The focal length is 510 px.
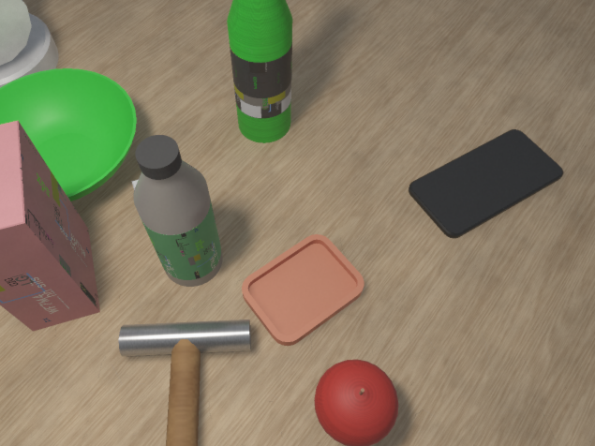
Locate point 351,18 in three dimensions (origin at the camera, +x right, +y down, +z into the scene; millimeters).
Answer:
(71, -270, 682)

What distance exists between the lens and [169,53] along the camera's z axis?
0.642 meters

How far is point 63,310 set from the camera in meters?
0.440

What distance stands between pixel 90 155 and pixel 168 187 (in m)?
0.235

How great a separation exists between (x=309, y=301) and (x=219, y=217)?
128 millimetres

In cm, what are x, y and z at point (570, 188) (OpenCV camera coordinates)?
(28.2, -3.5, 54.9)

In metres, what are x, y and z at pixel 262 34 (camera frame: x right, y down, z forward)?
(-0.031, -0.165, 0.449)

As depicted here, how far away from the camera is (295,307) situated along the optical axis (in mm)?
470

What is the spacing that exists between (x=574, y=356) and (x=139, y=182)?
1.291 feet

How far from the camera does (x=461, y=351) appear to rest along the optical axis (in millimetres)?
457

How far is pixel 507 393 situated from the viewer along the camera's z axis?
43.9 cm

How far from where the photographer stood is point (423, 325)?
18.42 inches

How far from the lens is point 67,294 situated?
0.420m

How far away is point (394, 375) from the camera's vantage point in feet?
1.457

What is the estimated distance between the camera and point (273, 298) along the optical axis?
47.4 centimetres
